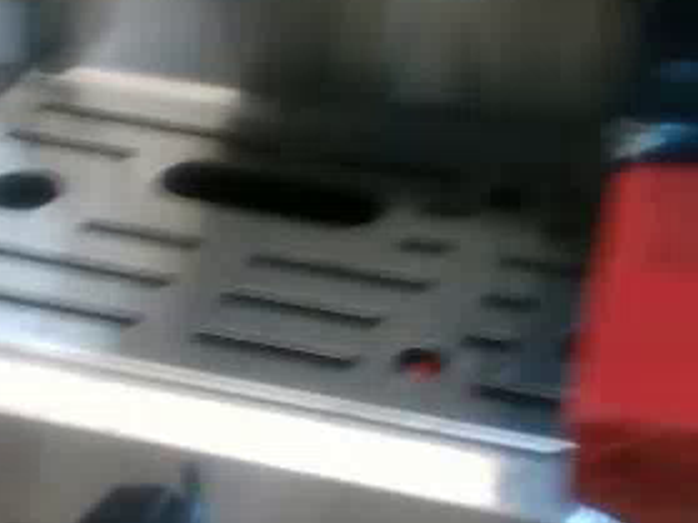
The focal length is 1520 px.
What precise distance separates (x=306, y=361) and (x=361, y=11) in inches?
4.32

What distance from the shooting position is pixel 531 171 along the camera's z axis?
378mm

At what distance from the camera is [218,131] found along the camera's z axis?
395 millimetres

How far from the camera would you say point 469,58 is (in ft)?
1.256

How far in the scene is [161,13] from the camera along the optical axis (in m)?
0.405

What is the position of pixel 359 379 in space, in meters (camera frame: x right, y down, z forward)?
(0.002, 0.024, 0.310)

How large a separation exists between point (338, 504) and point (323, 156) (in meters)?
0.117

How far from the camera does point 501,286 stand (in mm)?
337

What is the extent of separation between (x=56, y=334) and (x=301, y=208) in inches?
2.74

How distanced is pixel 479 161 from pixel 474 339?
2.91 inches

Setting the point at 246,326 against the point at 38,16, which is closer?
the point at 246,326

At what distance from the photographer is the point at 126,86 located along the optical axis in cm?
41.4

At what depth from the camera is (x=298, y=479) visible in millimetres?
295

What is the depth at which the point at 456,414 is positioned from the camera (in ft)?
0.986

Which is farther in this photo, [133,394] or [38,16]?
[38,16]

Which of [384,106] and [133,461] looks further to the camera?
[384,106]

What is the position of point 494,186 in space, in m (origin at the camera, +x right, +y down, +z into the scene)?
(0.035, -0.018, 0.371)
